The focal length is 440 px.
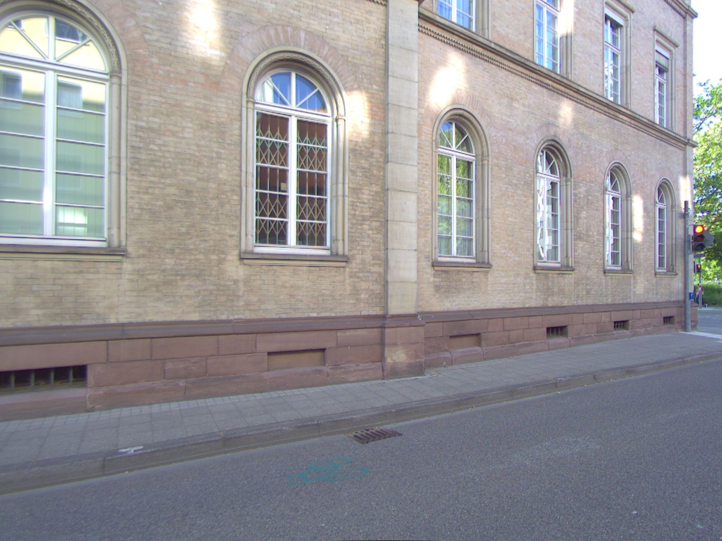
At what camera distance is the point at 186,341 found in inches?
224

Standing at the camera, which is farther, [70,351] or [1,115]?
[1,115]

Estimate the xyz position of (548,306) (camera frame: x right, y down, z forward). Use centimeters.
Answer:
(420, 78, 971)

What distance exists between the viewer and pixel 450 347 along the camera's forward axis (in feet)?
26.0

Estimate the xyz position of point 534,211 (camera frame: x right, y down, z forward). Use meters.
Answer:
(4.07, -1.34, 10.15)

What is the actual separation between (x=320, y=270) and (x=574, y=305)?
688 centimetres

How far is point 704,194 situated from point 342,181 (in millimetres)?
37137

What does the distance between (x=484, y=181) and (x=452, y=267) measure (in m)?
1.87

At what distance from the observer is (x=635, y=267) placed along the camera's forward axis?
1223cm

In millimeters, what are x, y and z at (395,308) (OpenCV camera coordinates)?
(541, 566, 6955)

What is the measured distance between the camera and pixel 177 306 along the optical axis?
5.72m

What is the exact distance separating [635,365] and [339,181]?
641cm

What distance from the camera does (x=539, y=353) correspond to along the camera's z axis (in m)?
8.80

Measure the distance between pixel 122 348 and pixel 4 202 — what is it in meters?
2.26

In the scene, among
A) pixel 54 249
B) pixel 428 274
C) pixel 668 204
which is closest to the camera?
pixel 54 249

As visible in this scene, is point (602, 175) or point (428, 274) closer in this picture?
point (428, 274)

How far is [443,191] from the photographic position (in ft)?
27.5

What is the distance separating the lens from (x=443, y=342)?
7800mm

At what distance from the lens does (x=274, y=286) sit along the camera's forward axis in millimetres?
6225

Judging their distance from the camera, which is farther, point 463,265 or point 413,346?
point 463,265

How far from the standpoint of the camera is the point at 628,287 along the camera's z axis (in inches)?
471

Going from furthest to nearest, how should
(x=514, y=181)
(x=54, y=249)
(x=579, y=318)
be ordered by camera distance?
(x=579, y=318) > (x=514, y=181) > (x=54, y=249)

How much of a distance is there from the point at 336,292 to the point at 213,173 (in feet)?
7.54
